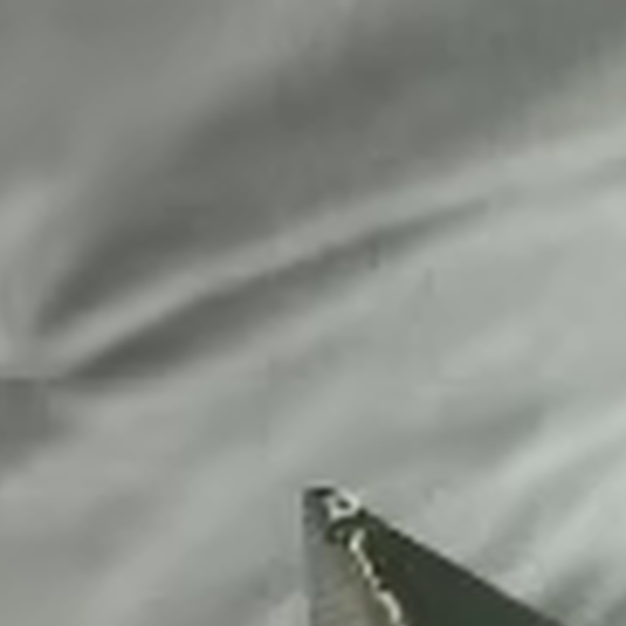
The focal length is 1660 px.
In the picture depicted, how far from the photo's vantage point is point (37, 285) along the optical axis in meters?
0.23

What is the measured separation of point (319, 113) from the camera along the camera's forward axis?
9.11 inches

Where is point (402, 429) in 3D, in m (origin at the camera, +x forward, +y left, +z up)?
(0.307, -0.016, -0.021)

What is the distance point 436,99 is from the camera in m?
0.24

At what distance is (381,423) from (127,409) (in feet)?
0.20

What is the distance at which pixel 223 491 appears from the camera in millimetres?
290

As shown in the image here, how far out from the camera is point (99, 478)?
266 mm

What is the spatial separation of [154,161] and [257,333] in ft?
0.16

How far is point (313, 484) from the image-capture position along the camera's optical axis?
30.3 cm

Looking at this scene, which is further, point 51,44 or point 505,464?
point 505,464

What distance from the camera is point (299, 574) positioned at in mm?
326

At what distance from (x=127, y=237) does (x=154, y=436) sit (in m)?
0.05

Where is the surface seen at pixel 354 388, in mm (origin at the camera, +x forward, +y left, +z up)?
(288, -7, -13)

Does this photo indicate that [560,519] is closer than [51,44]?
No

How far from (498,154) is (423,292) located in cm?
2.9

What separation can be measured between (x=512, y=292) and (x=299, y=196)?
6.4 centimetres

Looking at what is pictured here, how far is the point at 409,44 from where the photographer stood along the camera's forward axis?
9.12 inches

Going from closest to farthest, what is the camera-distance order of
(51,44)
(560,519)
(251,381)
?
1. (51,44)
2. (251,381)
3. (560,519)

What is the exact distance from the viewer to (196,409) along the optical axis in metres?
0.27

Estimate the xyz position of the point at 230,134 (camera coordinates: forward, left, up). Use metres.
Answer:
(0.224, 0.011, 0.024)

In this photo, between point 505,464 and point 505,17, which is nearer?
point 505,17

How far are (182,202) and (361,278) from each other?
0.05m

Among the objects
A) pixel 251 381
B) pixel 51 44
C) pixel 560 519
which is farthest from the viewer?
pixel 560 519
